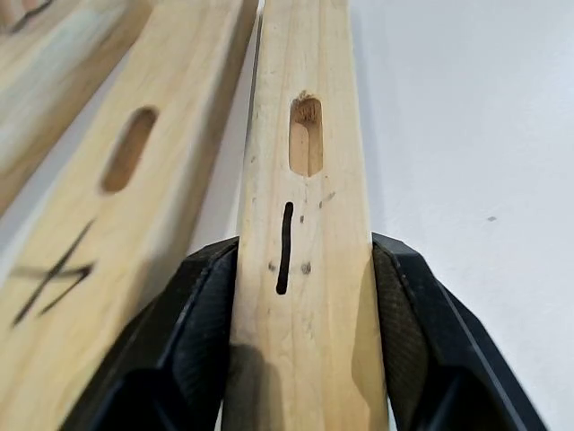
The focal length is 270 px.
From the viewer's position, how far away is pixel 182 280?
0.065 metres

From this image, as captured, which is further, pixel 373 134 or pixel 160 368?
pixel 373 134

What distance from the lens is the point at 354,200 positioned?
0.088 m

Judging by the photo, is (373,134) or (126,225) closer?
(126,225)

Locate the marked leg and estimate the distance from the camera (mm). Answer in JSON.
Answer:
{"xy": [300, 225], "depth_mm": 84}

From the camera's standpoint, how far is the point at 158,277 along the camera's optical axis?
79 mm

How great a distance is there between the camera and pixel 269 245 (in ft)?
0.267

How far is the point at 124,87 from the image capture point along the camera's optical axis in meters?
0.112

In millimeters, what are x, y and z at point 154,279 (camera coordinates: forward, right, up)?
(78, -41, -15)

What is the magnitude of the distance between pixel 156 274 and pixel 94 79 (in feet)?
0.420

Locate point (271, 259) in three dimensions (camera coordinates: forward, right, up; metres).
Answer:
(0.080, -0.008, -0.009)

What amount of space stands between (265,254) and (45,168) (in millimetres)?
119

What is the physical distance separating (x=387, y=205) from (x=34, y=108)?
156 mm

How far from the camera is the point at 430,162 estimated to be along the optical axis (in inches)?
4.73

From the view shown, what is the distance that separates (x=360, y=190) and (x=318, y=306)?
40 mm

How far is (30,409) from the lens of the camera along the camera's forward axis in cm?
6.0

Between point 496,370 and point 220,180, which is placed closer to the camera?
point 496,370

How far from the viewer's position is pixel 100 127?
0.336 feet
